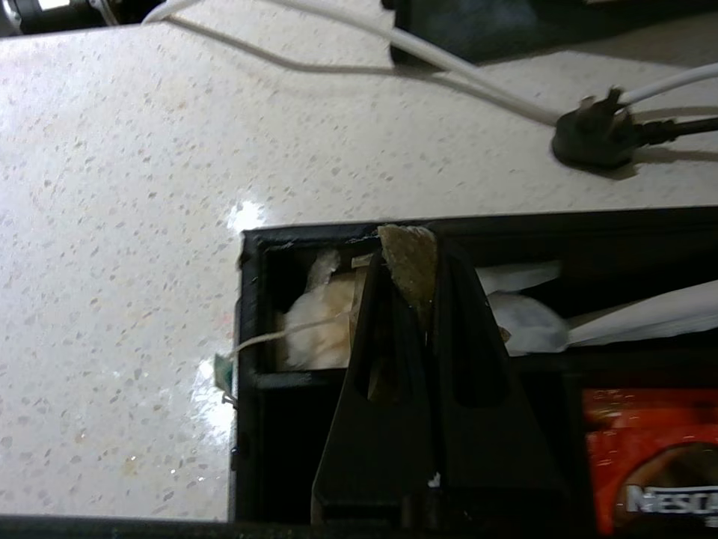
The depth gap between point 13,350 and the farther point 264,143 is 0.045 m.
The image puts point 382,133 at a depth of 0.255 m.
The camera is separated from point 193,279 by 0.221 m.
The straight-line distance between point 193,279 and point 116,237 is 0.048 m.
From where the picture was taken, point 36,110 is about 0.279 m away.
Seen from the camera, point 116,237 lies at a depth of 0.234 m.
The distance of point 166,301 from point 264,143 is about 0.097 m.
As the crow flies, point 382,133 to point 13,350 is 0.199 m.
